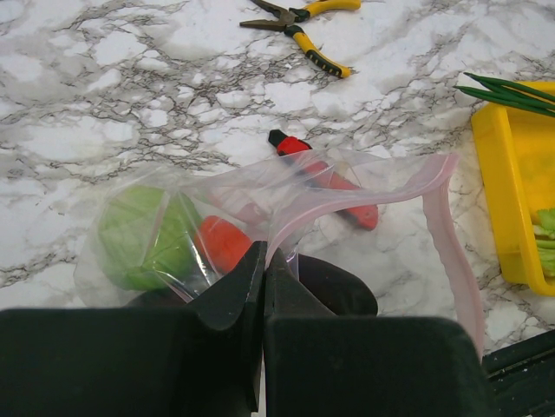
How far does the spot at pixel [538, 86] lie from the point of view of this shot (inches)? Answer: 15.8 in
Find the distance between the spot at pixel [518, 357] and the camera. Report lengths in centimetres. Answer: 40.1 cm
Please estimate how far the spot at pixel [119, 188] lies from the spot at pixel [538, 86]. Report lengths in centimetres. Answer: 49.7 cm
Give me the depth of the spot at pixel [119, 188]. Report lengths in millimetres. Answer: 362 mm
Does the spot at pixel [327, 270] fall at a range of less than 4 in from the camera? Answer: no
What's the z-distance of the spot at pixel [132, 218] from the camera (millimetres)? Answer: 285 mm
